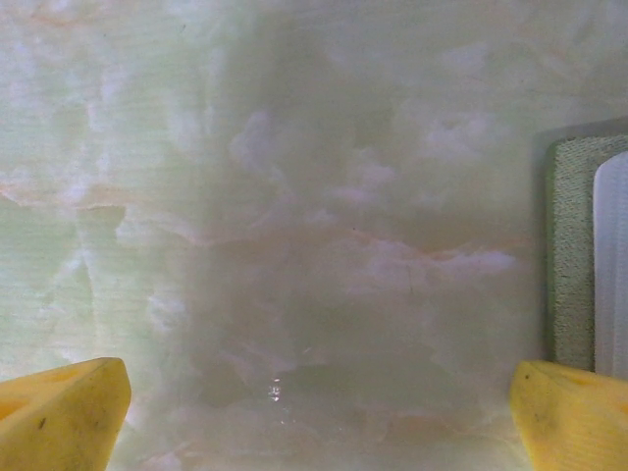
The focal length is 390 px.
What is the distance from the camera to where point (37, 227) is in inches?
4.44

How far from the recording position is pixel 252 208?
0.102 m

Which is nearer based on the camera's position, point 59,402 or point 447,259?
point 59,402

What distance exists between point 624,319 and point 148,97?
13.1 cm

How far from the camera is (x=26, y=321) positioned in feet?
0.380

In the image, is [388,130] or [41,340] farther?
[41,340]

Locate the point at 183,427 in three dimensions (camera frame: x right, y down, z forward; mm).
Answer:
(-37, 55, 109)

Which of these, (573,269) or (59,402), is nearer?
(59,402)

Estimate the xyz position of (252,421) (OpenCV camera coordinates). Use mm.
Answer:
(-17, 51, 106)

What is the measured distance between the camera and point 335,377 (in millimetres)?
101

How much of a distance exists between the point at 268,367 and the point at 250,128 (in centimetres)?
6.4

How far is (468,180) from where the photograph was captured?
0.092 meters

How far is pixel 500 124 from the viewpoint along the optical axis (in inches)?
3.56

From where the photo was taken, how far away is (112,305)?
0.111 m

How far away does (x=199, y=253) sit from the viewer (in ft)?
0.345

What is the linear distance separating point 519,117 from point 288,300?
0.236 feet

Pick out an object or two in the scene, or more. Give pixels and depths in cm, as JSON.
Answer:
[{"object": "bare bench", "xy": [295, 196], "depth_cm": 10.0}, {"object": "card holder", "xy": [569, 255], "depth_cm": 9.0}]

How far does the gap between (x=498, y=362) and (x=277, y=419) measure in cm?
6.0
